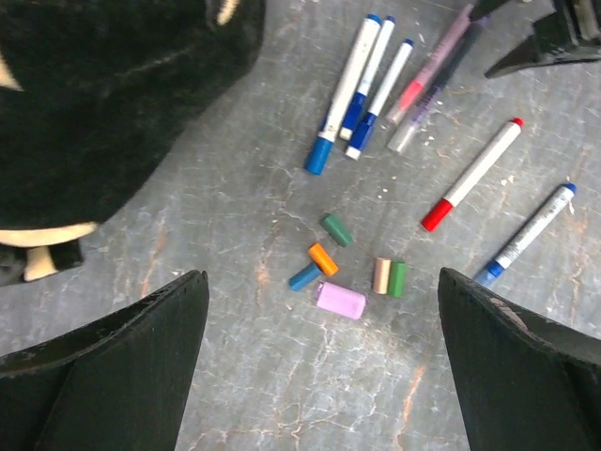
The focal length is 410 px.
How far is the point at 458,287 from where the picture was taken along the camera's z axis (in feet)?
0.40

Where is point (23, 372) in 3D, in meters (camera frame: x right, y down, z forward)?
(-0.042, 0.022, 0.064)

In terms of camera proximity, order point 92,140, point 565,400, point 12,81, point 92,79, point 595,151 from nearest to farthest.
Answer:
1. point 565,400
2. point 12,81
3. point 92,79
4. point 92,140
5. point 595,151

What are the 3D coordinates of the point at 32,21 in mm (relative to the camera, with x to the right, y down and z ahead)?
(-115, -88, 181)

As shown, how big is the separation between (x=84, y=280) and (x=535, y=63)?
0.41m

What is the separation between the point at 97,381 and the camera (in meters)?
0.08

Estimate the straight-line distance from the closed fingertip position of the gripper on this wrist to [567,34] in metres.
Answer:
0.18

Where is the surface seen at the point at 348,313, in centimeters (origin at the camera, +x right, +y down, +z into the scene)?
(4.2, 7.6, 34.9)

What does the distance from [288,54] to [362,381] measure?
11.95 inches

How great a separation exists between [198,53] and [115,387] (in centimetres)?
22.3

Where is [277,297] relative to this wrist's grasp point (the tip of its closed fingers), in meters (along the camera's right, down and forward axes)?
(-0.028, 0.047, 0.224)

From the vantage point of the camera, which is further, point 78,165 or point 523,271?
point 523,271

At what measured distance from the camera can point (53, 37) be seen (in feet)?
0.63

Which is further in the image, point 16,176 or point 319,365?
point 319,365

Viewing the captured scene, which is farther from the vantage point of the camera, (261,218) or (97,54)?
(261,218)

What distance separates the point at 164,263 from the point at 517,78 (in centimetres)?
35.7

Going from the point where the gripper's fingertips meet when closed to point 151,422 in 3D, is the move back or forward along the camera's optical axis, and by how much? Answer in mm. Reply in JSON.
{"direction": "back", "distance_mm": 47}

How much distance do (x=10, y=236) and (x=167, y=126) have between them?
4.83 inches

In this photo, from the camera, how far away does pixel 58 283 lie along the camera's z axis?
0.40 meters

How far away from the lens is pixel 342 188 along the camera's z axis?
0.36 m

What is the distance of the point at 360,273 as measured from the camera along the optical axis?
0.36 meters

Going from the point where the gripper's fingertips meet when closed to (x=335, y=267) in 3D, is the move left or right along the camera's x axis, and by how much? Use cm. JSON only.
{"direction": "right", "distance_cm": 2.4}

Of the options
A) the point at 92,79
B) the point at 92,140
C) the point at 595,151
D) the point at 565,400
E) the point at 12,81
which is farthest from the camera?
the point at 595,151

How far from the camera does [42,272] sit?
0.39 meters

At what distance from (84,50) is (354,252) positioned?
247 millimetres

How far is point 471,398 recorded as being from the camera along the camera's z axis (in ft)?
0.36

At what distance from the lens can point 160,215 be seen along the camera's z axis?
38.2 cm
